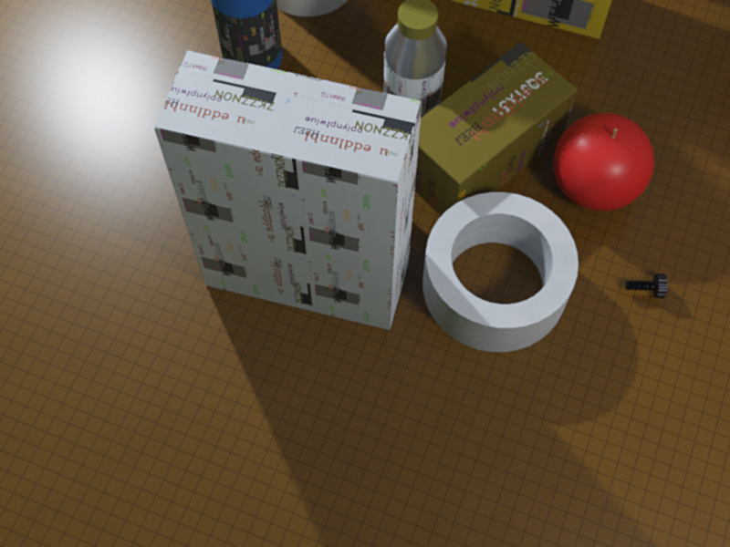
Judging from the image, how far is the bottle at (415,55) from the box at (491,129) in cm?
8.1
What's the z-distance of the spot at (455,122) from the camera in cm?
79.4
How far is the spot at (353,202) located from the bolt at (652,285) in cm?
28.9
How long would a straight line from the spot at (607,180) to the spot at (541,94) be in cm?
8.7
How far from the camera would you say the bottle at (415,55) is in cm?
78.5
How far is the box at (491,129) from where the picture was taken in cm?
79.2
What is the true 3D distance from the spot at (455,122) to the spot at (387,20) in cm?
17.6
